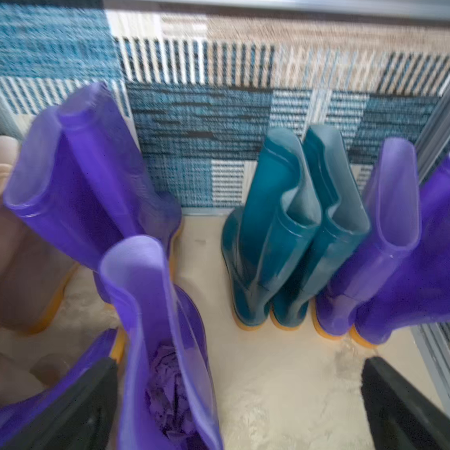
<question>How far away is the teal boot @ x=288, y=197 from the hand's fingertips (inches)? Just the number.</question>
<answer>7.7</answer>
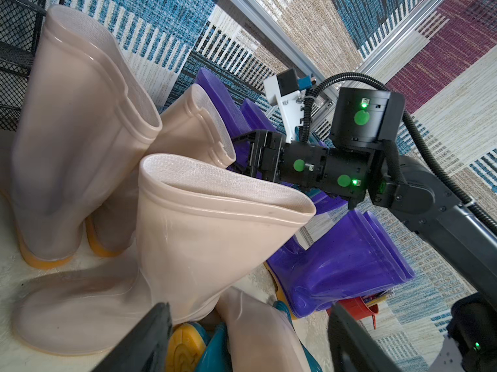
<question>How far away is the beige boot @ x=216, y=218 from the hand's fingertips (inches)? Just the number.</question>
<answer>3.4</answer>
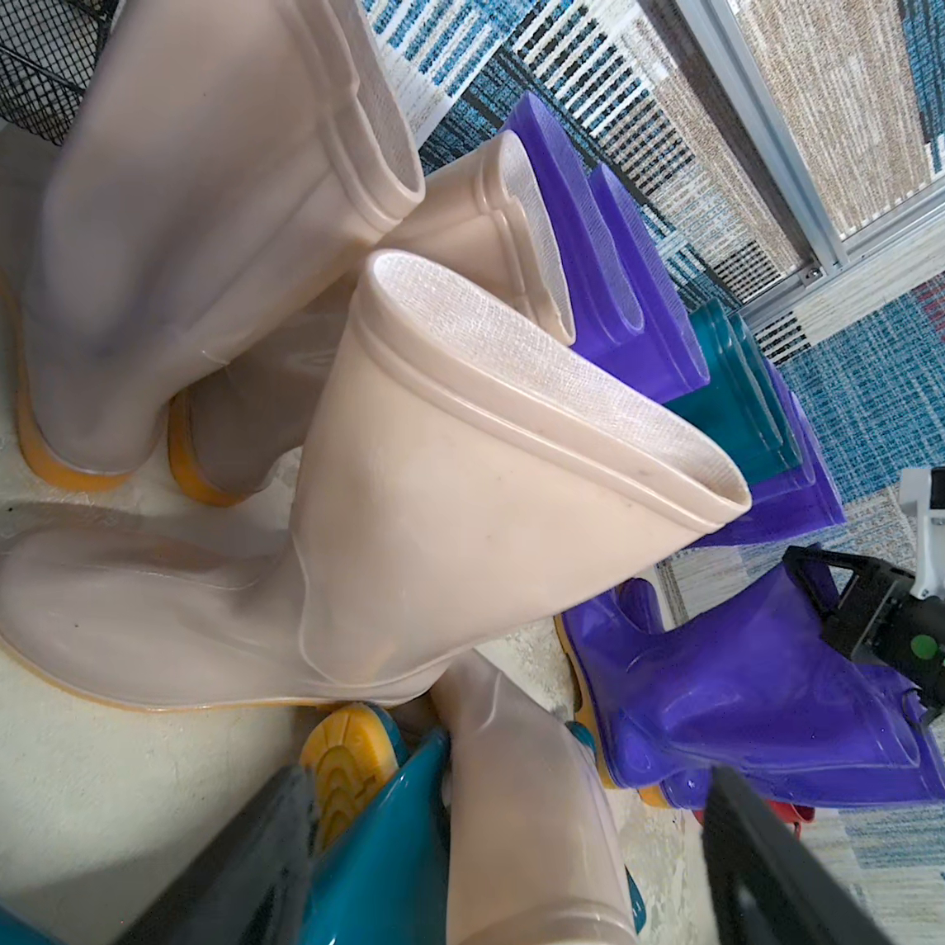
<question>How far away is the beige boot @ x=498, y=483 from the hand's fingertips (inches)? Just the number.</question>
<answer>4.0</answer>
